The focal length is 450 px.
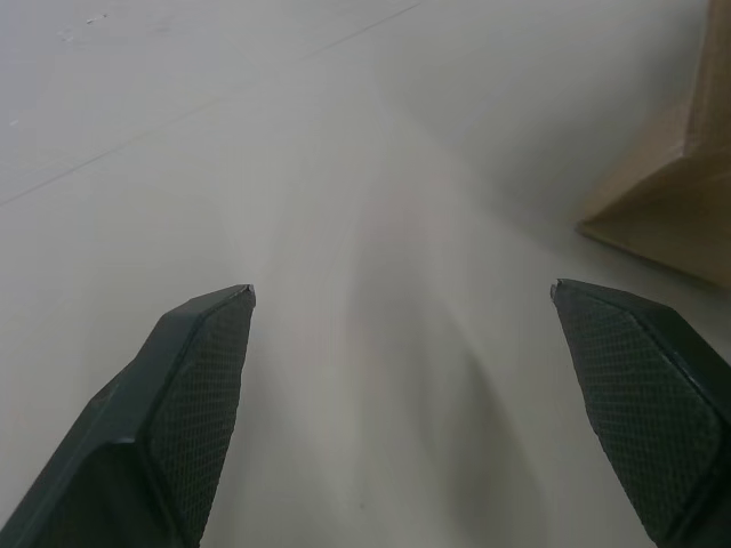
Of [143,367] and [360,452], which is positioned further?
[360,452]

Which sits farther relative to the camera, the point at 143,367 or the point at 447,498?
the point at 447,498

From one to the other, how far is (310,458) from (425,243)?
0.079 meters

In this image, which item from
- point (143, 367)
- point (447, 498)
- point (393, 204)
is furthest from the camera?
point (393, 204)

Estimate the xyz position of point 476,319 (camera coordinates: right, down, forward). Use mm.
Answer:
(34, 13, 139)

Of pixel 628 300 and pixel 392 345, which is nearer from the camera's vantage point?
pixel 628 300

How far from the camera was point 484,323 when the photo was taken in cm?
13.8

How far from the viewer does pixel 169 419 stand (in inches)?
2.39

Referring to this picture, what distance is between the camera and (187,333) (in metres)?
0.069

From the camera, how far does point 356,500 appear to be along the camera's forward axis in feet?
0.375

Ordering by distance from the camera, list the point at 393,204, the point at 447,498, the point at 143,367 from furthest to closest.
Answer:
the point at 393,204 → the point at 447,498 → the point at 143,367

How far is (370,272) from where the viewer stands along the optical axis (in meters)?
0.151

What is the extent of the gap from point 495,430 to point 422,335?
34mm

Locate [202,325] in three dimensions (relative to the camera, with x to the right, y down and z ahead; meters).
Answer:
(-0.026, 0.008, 0.072)

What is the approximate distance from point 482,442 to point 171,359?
8.6 cm

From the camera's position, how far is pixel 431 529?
0.109 m

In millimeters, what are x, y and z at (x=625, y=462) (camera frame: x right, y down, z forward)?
(43, 31, 74)

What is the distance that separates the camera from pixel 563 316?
0.326 ft

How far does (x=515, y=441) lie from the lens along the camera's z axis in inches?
4.62

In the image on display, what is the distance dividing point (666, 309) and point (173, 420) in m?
0.077

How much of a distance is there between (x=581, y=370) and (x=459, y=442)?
0.142 ft

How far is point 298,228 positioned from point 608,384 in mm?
115

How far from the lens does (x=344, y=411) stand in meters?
0.127
